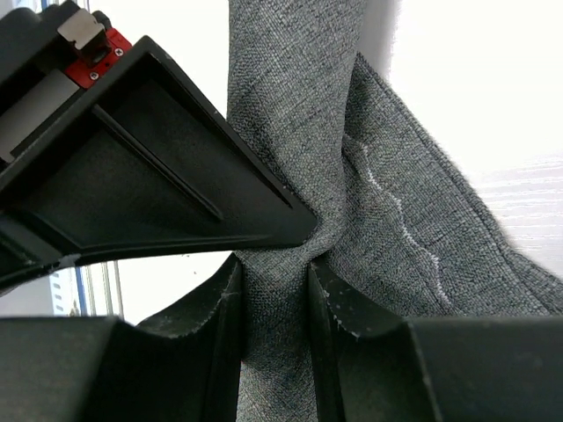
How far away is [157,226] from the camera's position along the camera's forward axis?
0.350 ft

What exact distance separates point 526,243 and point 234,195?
91 millimetres

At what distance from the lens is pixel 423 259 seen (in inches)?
4.56

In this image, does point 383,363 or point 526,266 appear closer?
point 383,363

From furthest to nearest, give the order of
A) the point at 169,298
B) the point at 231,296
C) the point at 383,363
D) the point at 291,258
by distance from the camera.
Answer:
the point at 169,298, the point at 291,258, the point at 231,296, the point at 383,363

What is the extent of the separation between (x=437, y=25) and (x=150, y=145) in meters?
0.099

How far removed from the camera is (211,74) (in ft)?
0.579

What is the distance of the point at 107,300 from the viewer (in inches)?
10.61

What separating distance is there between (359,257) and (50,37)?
0.115 m

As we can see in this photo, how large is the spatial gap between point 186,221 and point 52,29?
6.1cm

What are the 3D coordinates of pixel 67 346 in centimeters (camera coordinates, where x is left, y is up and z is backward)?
(1.9, -1.2, -3.0)

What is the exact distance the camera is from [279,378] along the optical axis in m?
0.127

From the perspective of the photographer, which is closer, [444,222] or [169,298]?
[444,222]

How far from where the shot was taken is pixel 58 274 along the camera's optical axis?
31.6 centimetres

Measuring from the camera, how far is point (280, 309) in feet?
0.387

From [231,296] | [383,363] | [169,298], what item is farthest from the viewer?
[169,298]

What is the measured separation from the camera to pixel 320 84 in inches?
4.29

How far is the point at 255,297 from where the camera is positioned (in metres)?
0.119

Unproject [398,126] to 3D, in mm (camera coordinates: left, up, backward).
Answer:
(-41, 30, -119)

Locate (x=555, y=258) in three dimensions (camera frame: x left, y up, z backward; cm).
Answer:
(-7.9, -1.3, -9.8)

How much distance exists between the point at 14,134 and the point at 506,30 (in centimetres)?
13.9
